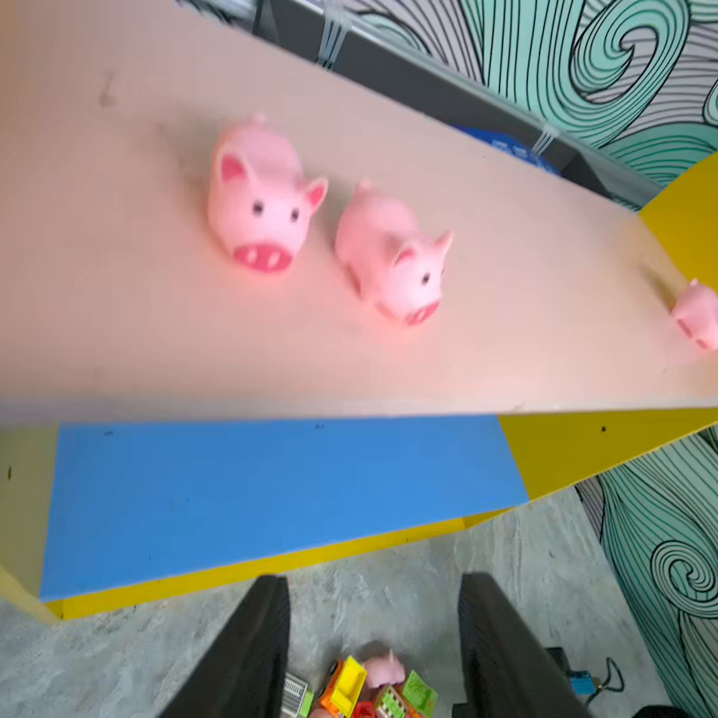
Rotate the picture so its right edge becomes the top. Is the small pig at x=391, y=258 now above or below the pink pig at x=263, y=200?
Above

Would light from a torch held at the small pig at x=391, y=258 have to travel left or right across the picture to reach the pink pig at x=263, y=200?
Left

